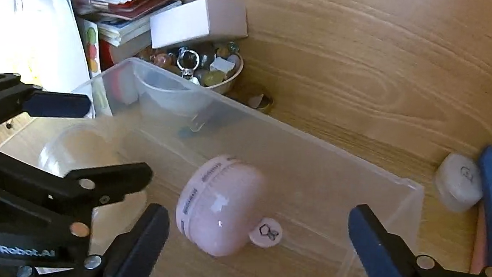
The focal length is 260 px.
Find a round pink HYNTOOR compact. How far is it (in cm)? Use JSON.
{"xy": [220, 207], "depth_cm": 13.7}
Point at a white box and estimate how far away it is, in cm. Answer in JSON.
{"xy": [208, 19], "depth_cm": 20.2}
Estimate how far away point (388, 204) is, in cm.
15.8
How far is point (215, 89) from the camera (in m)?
0.23
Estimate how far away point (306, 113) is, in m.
0.30
